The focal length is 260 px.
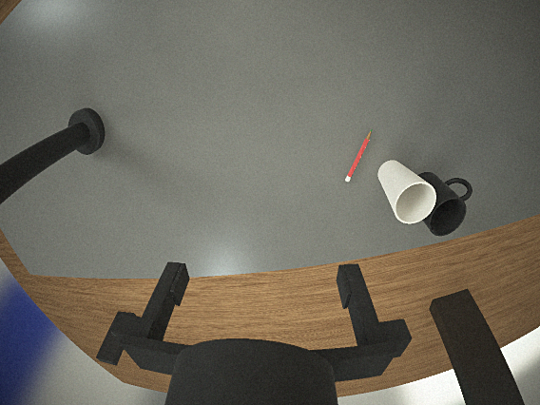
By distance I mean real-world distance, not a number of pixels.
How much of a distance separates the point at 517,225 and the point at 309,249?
2.242 m

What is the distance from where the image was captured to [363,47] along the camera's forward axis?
12.24 inches

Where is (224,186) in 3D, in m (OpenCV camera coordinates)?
(-0.080, -0.027, 0.445)

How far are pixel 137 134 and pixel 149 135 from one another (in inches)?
1.03

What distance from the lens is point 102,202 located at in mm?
480

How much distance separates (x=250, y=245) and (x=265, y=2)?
0.436m

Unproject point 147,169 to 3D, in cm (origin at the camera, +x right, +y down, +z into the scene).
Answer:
(-22.8, -6.0, 43.5)

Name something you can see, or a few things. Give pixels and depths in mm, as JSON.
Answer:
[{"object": "mug", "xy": [449, 209], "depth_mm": 380}, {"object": "cup", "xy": [412, 198], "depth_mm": 368}, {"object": "pencil", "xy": [358, 157], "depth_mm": 394}]

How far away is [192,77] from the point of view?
0.350 m

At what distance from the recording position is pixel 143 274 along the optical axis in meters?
0.586

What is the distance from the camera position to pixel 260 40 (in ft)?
1.045

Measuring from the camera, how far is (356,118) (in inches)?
14.53

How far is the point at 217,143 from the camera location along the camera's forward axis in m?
0.404

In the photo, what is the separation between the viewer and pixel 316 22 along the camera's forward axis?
29.9 cm

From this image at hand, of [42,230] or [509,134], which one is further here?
[42,230]

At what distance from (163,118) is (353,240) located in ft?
1.380

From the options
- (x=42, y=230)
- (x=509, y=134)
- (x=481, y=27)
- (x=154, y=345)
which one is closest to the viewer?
(x=154, y=345)

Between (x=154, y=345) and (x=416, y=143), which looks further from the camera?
(x=416, y=143)
